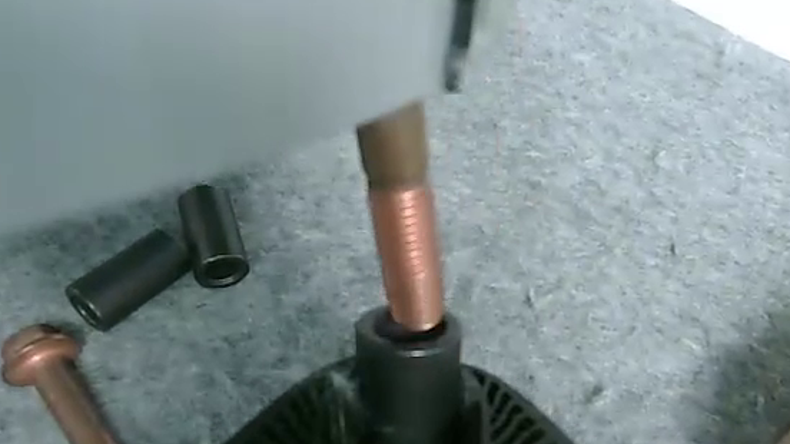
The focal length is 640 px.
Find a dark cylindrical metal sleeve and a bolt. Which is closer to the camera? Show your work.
Dark cylindrical metal sleeve: pixel (125, 282), depth ≈ 20.1 cm
Bolt: pixel (39, 354), depth ≈ 18.0 cm
Depths: 18.0 < 20.1
Closer to the camera: bolt
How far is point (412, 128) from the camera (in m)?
0.090
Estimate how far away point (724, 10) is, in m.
0.409
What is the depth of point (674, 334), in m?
0.245
